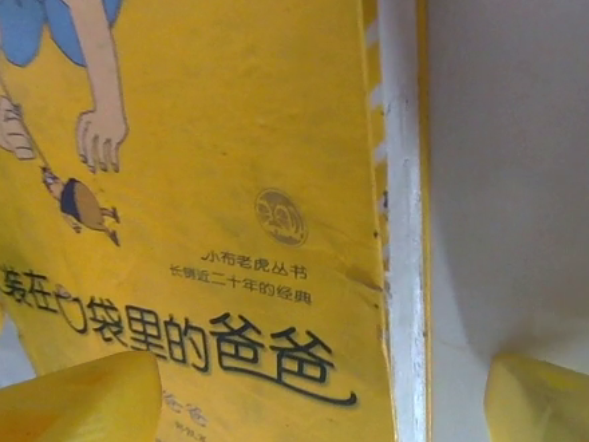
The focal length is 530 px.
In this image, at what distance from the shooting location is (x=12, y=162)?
12.7 centimetres

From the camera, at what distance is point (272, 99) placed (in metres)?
0.08

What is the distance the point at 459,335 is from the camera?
97 mm

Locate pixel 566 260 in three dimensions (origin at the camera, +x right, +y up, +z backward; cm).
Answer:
(4.1, -0.6, -7.8)

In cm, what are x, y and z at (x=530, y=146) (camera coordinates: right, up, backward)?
(3.4, 1.1, -7.3)

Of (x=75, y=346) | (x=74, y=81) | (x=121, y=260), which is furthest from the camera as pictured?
(x=75, y=346)

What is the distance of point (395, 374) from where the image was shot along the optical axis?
0.315 feet

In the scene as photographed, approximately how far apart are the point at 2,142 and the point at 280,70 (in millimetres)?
84

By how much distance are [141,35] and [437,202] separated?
56 millimetres

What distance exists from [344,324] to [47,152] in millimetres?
75

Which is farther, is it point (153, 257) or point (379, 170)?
point (153, 257)

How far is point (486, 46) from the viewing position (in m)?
0.07

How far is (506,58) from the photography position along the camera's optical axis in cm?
6.9

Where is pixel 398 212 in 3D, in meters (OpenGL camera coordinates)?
(0.016, 0.001, -0.081)

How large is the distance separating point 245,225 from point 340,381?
3.5cm

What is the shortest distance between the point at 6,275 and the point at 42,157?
0.202 feet

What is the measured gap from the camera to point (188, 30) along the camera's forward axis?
79 mm

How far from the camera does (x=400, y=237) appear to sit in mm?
84

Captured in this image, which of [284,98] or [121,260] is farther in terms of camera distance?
[121,260]

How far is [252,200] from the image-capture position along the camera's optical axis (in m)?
0.09

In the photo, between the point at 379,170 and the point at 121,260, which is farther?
the point at 121,260

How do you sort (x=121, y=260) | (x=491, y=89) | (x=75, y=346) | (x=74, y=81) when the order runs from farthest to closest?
1. (x=75, y=346)
2. (x=121, y=260)
3. (x=74, y=81)
4. (x=491, y=89)

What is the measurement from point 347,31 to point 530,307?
5.4 cm
